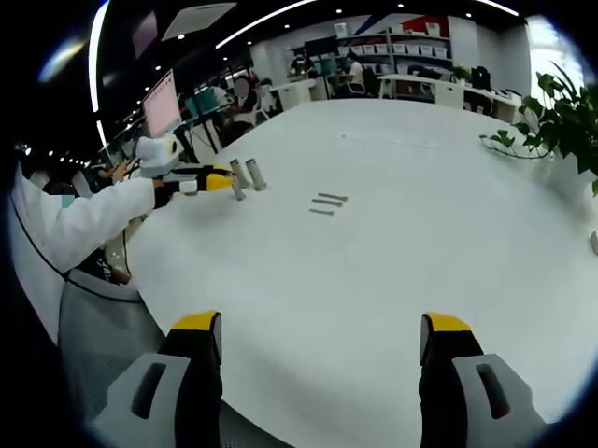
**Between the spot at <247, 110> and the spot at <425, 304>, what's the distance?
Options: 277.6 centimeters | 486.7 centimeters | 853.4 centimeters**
277.6 centimeters

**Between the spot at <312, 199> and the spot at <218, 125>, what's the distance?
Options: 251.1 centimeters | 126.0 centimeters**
251.1 centimeters

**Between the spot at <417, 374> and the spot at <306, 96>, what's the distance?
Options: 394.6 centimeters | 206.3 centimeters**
394.6 centimeters

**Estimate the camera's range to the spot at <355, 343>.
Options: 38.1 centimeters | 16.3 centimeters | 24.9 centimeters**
16.3 centimeters

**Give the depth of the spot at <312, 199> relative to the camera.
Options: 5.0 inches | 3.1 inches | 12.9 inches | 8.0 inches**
12.9 inches

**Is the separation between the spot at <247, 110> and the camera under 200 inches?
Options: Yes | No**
Yes

